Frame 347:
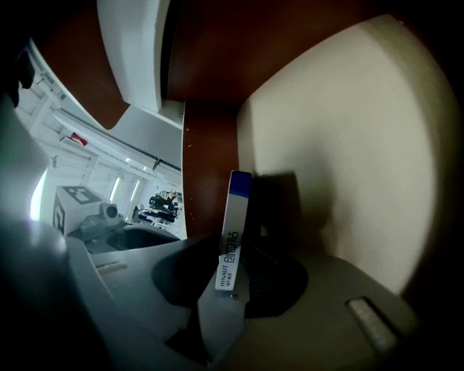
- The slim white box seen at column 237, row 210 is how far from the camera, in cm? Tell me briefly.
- About 10 cm from the camera.
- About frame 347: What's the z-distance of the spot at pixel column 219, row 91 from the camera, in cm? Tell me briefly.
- 15 cm, roughly.
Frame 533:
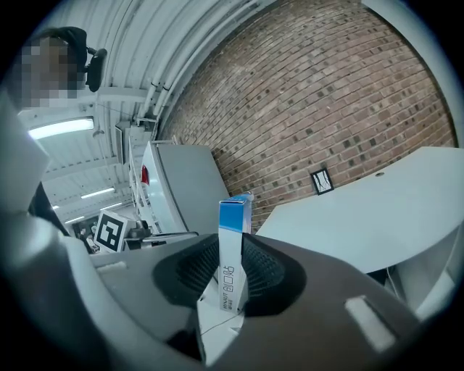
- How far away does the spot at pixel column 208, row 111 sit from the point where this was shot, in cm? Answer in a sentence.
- It's 104 cm away.
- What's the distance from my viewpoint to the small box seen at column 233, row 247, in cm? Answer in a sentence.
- It's roughly 10 cm from the lens.
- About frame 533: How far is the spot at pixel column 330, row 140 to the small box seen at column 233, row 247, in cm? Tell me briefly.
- Roughly 81 cm in a straight line.
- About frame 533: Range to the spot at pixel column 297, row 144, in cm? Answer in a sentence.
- It's about 65 cm away.
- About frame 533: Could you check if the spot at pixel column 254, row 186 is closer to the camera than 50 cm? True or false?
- false
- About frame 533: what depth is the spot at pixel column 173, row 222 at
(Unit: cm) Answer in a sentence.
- I'd estimate 60 cm.
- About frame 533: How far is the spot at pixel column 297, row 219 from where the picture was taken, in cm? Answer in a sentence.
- I'd estimate 50 cm.
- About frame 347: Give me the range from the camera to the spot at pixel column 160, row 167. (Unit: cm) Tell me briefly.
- Maybe 45 cm.
